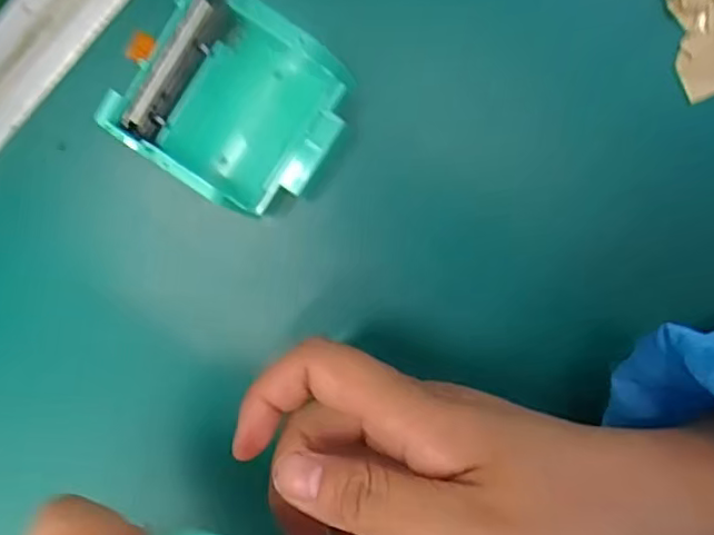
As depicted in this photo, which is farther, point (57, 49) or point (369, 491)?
point (57, 49)

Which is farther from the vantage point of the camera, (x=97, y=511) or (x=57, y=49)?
(x=57, y=49)

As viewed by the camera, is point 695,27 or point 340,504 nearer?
point 340,504

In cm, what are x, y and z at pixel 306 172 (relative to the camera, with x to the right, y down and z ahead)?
(-2.0, -3.7, 26.2)

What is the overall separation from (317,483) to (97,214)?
196mm

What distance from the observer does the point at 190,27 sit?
25.4cm

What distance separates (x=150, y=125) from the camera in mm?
260

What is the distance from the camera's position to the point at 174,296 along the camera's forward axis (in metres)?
0.354

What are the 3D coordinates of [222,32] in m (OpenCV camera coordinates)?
(-0.053, -0.092, 0.261)

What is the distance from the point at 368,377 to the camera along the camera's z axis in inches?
8.30

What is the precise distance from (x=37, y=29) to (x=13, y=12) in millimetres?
12

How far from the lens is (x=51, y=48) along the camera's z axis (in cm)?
28.7

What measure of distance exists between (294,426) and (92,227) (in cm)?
16.2

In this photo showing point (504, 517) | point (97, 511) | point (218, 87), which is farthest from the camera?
point (218, 87)

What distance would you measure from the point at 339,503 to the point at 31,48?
234mm

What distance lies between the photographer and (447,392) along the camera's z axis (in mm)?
214

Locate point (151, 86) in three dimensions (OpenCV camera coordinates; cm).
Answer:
(-8.0, -7.0, 25.5)

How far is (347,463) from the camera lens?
20.4 centimetres

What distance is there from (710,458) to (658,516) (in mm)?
24

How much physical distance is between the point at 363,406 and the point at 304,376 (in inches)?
0.93

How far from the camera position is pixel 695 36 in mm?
280

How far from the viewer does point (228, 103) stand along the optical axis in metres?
0.276

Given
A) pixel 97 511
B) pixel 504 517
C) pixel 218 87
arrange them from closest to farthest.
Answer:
pixel 504 517, pixel 97 511, pixel 218 87
